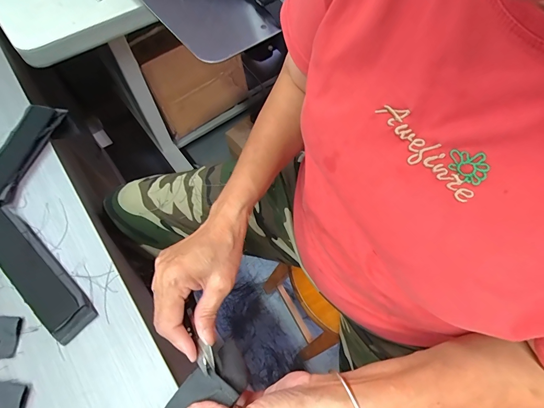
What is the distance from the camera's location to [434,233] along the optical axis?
0.690ft

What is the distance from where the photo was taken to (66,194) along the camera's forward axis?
43.3 centimetres

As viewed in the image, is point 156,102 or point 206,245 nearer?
point 206,245

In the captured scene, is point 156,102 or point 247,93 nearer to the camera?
point 156,102

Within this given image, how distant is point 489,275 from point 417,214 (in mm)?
55

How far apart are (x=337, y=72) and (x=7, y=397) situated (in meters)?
0.451

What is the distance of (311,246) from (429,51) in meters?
0.257

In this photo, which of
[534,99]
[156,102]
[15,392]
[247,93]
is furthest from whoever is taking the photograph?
[247,93]

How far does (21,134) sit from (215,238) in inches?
14.56

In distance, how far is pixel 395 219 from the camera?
0.233m

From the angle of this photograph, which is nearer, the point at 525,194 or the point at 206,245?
the point at 525,194

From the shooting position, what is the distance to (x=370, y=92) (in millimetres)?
225

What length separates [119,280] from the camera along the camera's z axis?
1.259 feet

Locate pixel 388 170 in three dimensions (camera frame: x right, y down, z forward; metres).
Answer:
(0.087, -0.025, 0.230)

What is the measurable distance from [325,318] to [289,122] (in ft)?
1.111

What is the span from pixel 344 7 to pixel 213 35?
30.5cm

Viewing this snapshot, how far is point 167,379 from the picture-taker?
0.336 metres

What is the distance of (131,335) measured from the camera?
358 millimetres

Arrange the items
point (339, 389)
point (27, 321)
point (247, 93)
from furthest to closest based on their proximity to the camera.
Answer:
point (247, 93) > point (27, 321) > point (339, 389)

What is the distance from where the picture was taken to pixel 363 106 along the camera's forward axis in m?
0.233

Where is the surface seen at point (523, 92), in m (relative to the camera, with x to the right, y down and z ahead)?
(0.125, -0.055, 0.153)

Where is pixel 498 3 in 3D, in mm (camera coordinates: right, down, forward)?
(109, -97, 149)

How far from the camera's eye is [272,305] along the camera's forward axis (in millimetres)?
1063
